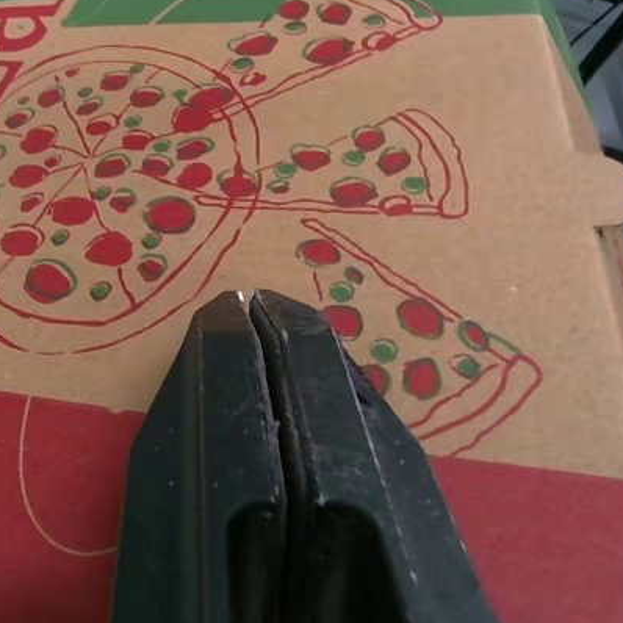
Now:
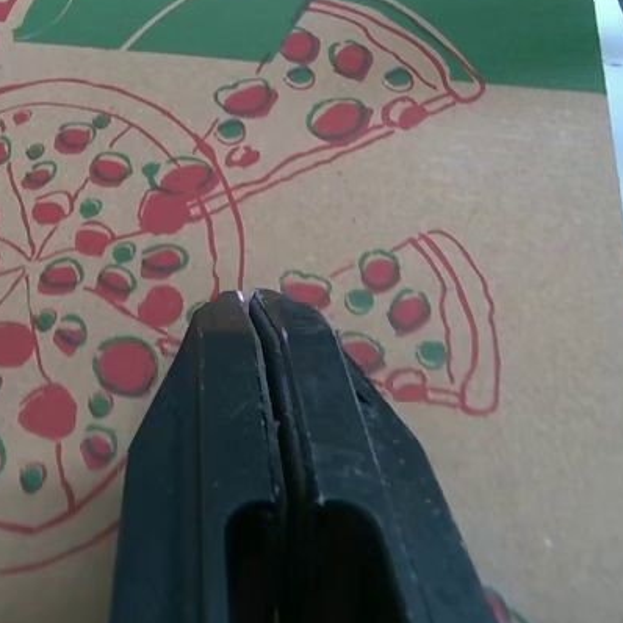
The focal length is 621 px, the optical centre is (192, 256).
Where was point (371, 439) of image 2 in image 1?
on the gripper
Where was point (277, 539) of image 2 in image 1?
on the gripper
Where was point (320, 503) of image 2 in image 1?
on the gripper
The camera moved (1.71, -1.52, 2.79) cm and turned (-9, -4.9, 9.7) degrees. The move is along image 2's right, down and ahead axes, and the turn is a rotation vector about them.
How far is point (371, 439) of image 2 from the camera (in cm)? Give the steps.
Same point in image 1: it moves with the camera, so can't triangulate
Depth by eye ≈ 6.4 cm
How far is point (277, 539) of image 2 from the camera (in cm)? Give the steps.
Same point in image 1: it moves with the camera, so can't triangulate
Depth by eye ≈ 5.8 cm
